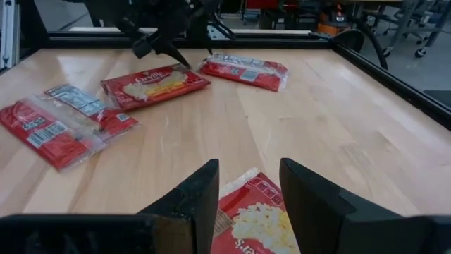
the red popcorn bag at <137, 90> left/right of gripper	Left.
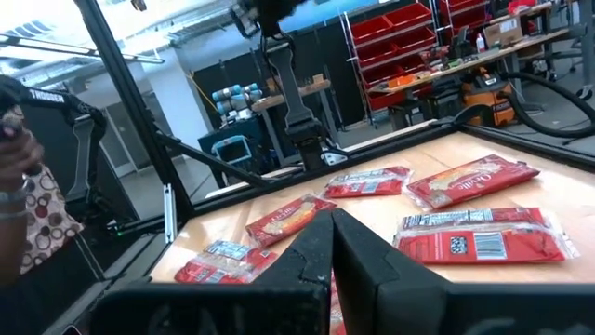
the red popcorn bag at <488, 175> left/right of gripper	Right.
